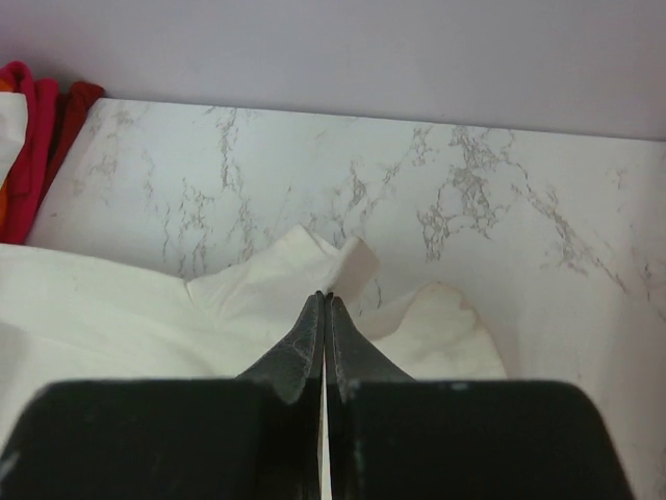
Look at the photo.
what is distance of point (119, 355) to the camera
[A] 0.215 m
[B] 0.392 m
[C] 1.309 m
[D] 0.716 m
B
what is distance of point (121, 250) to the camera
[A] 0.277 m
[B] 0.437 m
B
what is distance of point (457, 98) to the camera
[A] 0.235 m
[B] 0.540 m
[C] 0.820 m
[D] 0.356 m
D
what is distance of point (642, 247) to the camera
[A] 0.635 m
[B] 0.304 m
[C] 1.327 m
B
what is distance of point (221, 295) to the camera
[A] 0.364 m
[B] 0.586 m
A
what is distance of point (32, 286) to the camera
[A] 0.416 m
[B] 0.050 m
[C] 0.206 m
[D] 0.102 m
A
